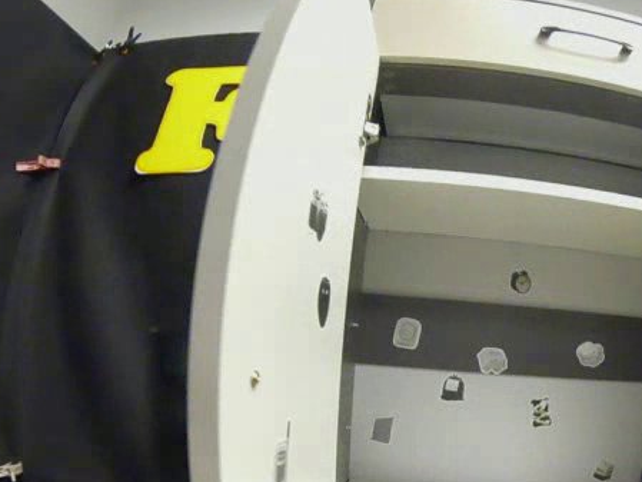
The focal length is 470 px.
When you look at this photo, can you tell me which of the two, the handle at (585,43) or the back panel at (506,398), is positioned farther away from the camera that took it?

back panel

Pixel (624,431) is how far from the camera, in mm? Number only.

454

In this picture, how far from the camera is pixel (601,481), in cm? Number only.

44.1

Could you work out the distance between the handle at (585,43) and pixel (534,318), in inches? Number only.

15.1

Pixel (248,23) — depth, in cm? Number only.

87.3

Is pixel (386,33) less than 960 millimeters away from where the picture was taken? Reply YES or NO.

YES.

